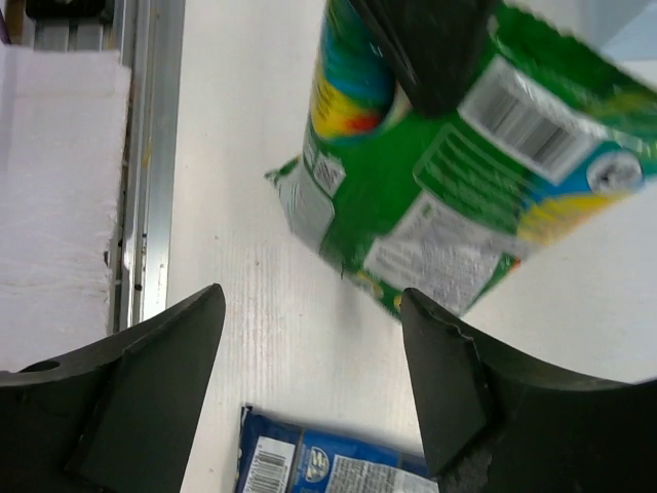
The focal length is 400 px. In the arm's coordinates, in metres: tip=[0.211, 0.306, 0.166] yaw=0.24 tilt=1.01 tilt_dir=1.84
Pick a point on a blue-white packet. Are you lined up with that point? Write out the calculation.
Blue-white packet: at (285, 457)
Where the gripper would land, going straight down: (329, 300)
Offset right in the picture ~ -0.028 m
Offset up in the picture ~ -0.104 m
Picture right, in the arm's axes = (cos(yaw), sin(yaw)) = (cos(0.24), sin(0.24)) = (0.971, 0.238)
Picture up, in the arm's axes = (-sin(yaw), cos(yaw)) = (-0.238, 0.971)
Move = offset right * picture right + offset up * picture up = -0.028 * (0.971, 0.238) + (-0.104) * (-0.238, 0.971) = (-0.002, -0.108) m
Target = tip + move = (0.211, 0.306) + (-0.002, -0.108) = (0.209, 0.198) m
Distance to move = sqrt((-0.002)**2 + (-0.108)**2) = 0.108 m
Lined up (within 0.02 m)? 0.108 >= 0.02, so no
